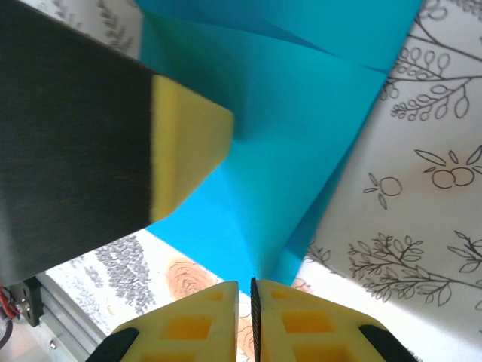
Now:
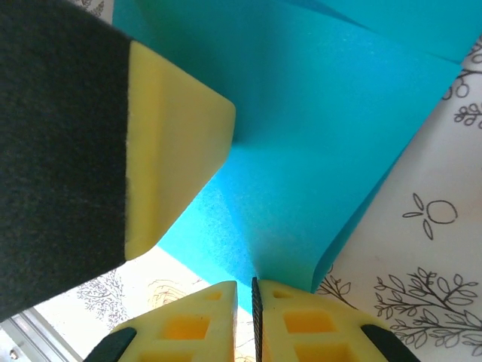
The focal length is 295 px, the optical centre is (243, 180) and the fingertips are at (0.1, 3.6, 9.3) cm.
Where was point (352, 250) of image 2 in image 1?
[328, 222]
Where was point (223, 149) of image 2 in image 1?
[222, 144]
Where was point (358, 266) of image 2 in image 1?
[334, 236]
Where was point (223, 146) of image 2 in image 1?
[224, 143]
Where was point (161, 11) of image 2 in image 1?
[175, 41]
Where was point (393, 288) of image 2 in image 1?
[362, 252]
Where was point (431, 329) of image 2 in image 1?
[394, 284]
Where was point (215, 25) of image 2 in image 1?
[215, 50]
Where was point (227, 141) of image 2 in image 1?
[225, 138]
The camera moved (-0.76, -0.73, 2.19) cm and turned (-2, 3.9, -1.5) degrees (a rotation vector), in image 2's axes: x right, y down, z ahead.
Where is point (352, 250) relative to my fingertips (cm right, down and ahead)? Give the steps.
Match in image 1: (328, 222)
Lens distortion: small
Without the rotation = (328, 222) rotated by (2, -3.9, 1.5) degrees = (305, 213)
Parallax in x = 305 - 352 = -47 px
Pixels from centre = 305 - 243 = 62 px
Depth = (focal length × move right - pixels from centre × move ahead) / parallax = (295 × (-0.76) - 62 × 2.19) / (-47) = (-224.2 - 135.78) / (-47) = -359.98 / (-47) = 7.7 cm
Right of the camera = (x - centre x) × depth / focal length = (352 - 243) × 7.7 / 295 = 2.8 cm
Down from the camera = (y - centre y) × depth / focal length = (250 - 180) × 7.7 / 295 = 1.8 cm
From the fingertips = (right, down, depth) - fingertips = (2.8, 1.8, 7.7) - (0.1, 3.6, 9.3) = (2.7, -1.8, -1.6) cm
Would the fingertips close on that exact spot? no
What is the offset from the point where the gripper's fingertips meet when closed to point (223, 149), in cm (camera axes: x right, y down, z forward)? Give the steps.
Match in image 1: (222, 144)
Lens distortion: small
Without the rotation = (222, 144) rotated by (2, -3.9, 1.5) degrees = (203, 132)
Parallax in x = 203 - 223 = -20 px
Pixels from centre = 203 - 243 = -40 px
Depth = (focal length × move right - pixels from centre × move ahead) / parallax = (295 × (-0.76) - (-40) × 2.19) / (-20) = (-224.2 - (-87.6)) / (-20) = -136.6 / (-20) = 6.8 cm
Right of the camera = (x - centre x) × depth / focal length = (223 - 243) × 6.8 / 295 = -0.5 cm
Down from the camera = (y - centre y) × depth / focal length = (149 - 180) × 6.8 / 295 = -0.7 cm
From the fingertips = (right, down, depth) - fingertips = (-0.5, -0.7, 6.8) - (0.1, 3.6, 9.3) = (-0.6, -4.3, -2.5) cm
Would the fingertips close on that exact spot? no
